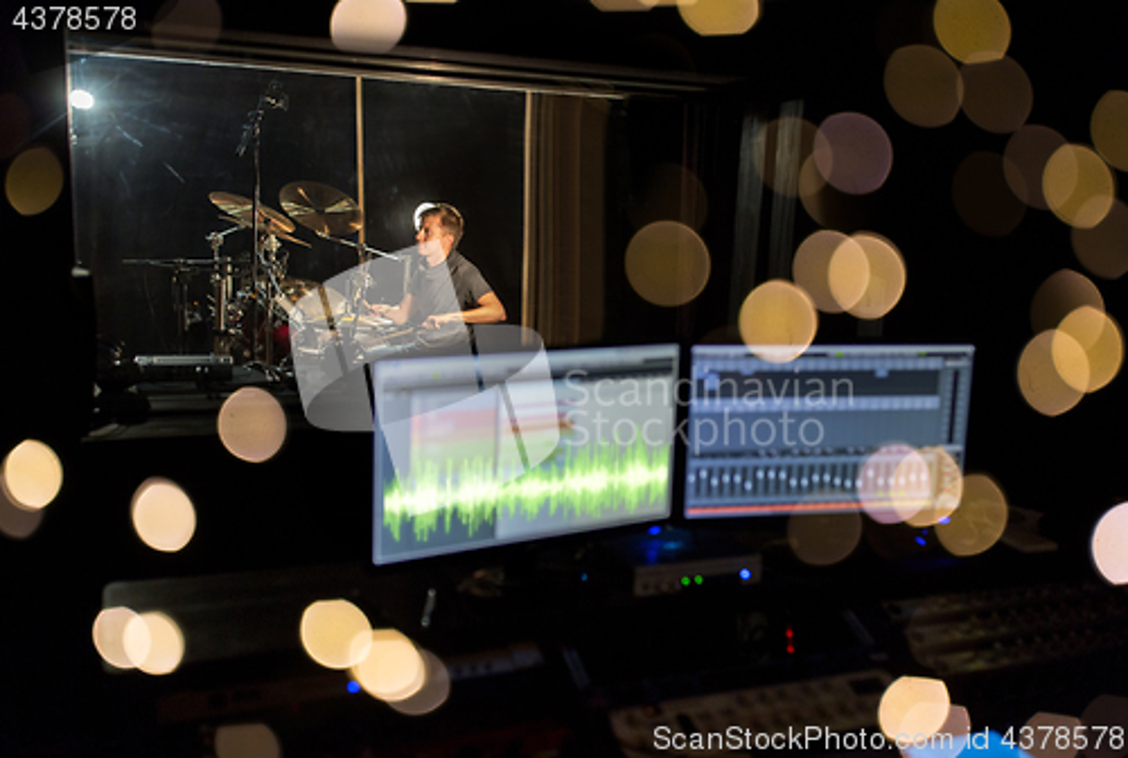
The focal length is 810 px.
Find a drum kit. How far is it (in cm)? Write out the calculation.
Location: (269, 280)
Edges: (179, 335), (362, 222)
Size in the image = √((362 - 179)² + (335 - 222)²) = 215 px
True size ≈ 115.6 cm
Depth = focal length · true size / size in the image = 810 · 115.6 / 215 = 435.5 cm
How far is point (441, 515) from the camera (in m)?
1.52
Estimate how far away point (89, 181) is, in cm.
415.0
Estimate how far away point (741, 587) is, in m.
1.66
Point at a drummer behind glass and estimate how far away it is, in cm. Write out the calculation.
Location: (443, 289)
Edges: (441, 353), (445, 206)
Size in the image = √((445 - 441)² + (353 - 206)²) = 147 px
True size ≈ 74.0 cm
Depth = focal length · true size / size in the image = 810 · 74.0 / 147 = 407.8 cm
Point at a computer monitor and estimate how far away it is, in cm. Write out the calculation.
Location: (520, 447)
Edges: (375, 474), (673, 416)
Size in the image = √((673 - 375)² + (474 - 416)²) = 304 px
True size ≈ 58.8 cm
Depth = focal length · true size / size in the image = 810 · 58.8 / 304 = 156.7 cm
